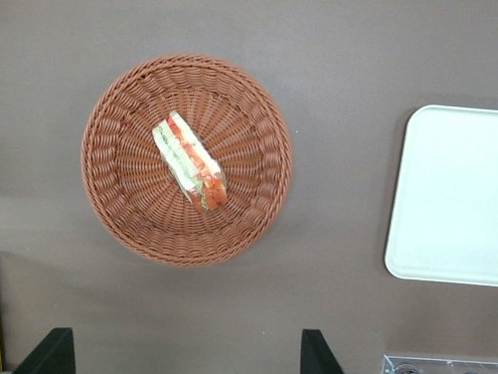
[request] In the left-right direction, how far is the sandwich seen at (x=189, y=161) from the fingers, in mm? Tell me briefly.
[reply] Looks like 23 mm to the left.
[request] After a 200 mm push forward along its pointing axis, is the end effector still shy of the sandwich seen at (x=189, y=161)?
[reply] Yes
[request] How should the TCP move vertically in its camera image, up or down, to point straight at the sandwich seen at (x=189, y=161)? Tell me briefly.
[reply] Should be up.
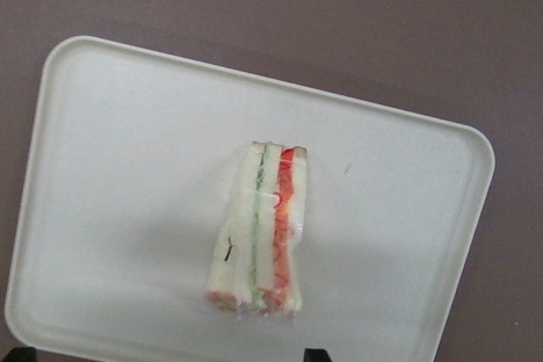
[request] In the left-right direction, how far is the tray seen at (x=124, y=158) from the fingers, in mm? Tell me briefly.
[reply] Looks like 55 mm to the left.
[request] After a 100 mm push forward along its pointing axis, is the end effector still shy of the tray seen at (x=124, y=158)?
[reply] Yes
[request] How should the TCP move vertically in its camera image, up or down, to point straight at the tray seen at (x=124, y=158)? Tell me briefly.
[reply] Should be up.
